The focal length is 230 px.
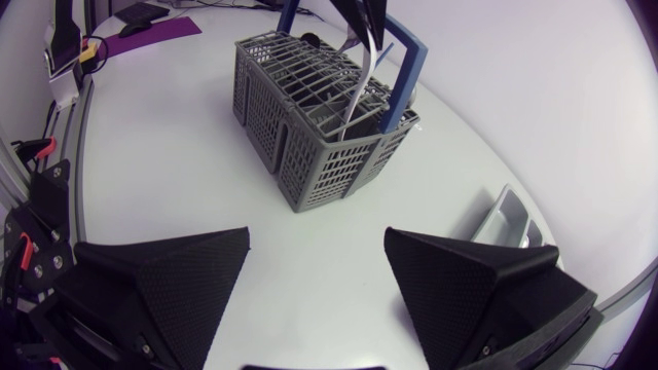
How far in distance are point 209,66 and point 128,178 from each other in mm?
311

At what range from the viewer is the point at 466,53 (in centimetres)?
53.7

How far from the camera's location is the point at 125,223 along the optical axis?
0.194m

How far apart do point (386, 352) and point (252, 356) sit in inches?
5.40

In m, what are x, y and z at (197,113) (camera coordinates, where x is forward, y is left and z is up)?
(0.331, 0.195, 0.096)

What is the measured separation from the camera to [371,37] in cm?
11.5

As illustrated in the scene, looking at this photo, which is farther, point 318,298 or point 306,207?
point 306,207

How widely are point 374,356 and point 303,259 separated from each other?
134 mm

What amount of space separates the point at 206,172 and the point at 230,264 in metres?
0.223

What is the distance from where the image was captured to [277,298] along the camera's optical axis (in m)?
0.203

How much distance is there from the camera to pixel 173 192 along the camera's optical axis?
0.239 m

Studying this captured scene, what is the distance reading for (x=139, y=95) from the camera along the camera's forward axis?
322mm

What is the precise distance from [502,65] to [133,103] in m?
0.887

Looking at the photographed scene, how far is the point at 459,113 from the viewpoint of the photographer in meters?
0.635

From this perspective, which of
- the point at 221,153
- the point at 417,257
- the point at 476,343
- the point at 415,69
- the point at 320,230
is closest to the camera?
the point at 476,343

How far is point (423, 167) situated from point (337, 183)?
0.732 ft

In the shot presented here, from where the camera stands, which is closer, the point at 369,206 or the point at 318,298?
the point at 318,298

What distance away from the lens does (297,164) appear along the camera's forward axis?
22.4 centimetres

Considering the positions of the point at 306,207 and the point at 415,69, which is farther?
the point at 306,207

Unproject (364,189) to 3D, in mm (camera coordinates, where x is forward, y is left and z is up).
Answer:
(323, -63, -23)

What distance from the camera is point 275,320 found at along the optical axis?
189mm

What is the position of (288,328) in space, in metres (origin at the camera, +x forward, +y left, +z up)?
(0.187, 0.030, -0.148)

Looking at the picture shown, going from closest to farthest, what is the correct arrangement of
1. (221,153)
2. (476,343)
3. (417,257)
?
(476,343) → (417,257) → (221,153)
